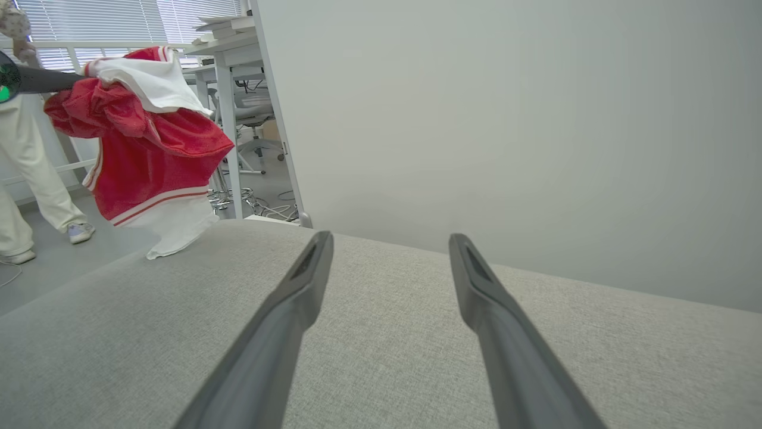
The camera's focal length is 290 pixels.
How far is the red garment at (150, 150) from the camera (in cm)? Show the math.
Actual span ≈ 15.6 cm
Opposite edges: (115, 82), (175, 197)
Span in the image = √((175 − 115)² + (197 − 82)²) = 130 px
Distance = focal length × actual span / span in the image = 290 × 15.6 / 130 = 34.8 cm
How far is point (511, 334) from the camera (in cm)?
6.8
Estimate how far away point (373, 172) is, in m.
0.678
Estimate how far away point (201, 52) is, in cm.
97.8
